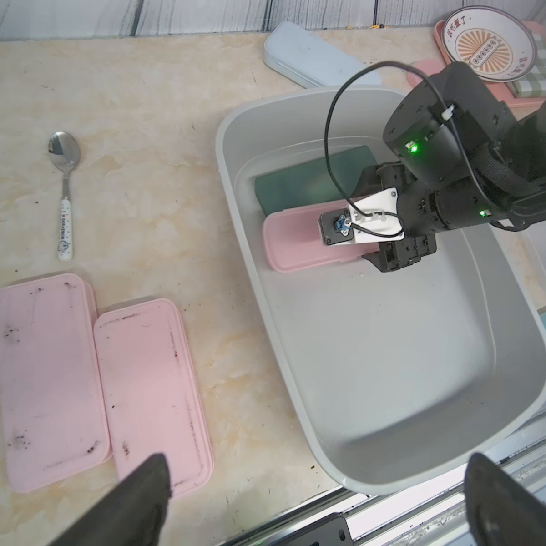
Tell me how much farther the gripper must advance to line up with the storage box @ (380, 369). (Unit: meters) 0.251
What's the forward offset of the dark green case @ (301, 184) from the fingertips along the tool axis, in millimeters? 389
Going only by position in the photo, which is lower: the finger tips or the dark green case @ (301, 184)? the finger tips
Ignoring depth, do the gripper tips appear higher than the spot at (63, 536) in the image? yes
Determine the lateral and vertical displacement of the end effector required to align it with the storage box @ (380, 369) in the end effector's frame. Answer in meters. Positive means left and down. [-0.096, 0.183]
